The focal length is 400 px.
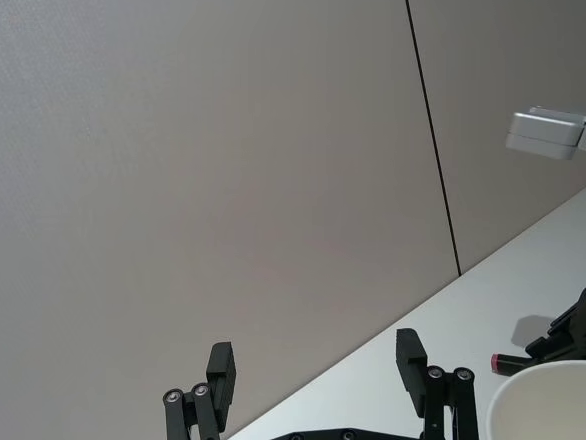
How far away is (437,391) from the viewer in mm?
147

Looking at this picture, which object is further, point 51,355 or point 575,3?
point 575,3

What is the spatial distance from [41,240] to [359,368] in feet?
1.029

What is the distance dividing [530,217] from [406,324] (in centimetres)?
27.9

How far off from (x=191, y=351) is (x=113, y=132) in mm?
195

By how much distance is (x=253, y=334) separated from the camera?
1.237 feet

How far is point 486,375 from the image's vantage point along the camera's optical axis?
0.356 m

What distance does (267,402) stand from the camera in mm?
393

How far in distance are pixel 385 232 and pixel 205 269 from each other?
0.204 meters

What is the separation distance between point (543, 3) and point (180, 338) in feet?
2.039

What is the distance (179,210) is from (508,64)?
45.9 centimetres

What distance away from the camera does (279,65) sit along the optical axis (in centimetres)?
35.6

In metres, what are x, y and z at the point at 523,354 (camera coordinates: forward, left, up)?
(0.367, -0.219, -0.128)

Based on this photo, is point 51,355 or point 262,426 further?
point 262,426

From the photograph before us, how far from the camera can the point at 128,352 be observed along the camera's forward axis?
32.4cm

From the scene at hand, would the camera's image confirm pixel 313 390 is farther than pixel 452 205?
No

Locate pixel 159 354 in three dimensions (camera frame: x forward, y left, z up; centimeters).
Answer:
(33.6, 11.4, -11.5)

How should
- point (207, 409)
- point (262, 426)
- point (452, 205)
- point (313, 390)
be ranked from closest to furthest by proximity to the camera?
point (207, 409), point (262, 426), point (313, 390), point (452, 205)

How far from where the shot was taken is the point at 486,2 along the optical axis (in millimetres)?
472

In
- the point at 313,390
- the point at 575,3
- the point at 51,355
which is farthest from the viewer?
the point at 575,3

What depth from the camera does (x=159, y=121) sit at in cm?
31.4

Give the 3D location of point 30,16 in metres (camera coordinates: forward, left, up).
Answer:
(0.268, 0.179, 0.139)

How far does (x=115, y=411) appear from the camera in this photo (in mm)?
324
